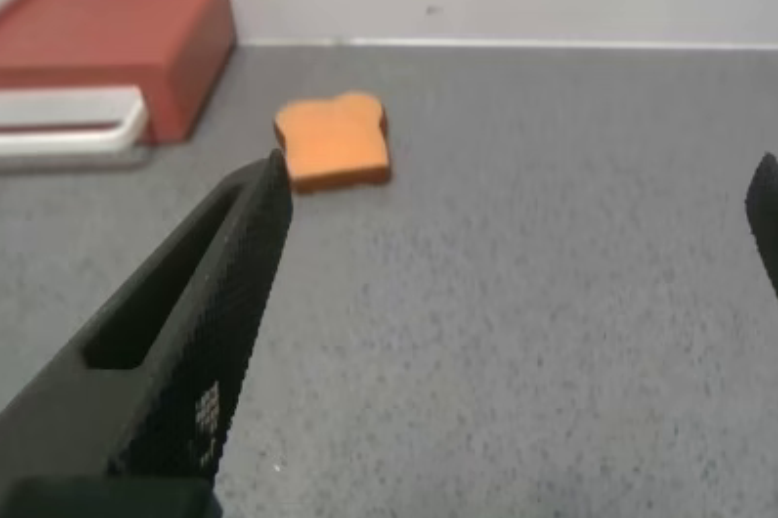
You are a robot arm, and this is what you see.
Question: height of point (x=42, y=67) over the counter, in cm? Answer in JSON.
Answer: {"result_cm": 7.9}

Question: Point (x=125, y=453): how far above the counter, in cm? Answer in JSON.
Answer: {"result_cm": 25.6}

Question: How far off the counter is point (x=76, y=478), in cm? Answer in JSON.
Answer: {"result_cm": 25.7}

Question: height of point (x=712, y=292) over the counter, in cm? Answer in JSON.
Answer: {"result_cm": 0.0}

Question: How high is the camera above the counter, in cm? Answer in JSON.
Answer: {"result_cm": 31.8}

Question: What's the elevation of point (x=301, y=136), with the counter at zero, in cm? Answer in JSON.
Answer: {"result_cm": 2.2}

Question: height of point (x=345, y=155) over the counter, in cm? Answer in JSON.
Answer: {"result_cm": 2.2}

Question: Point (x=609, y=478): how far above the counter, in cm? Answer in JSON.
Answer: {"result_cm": 0.0}

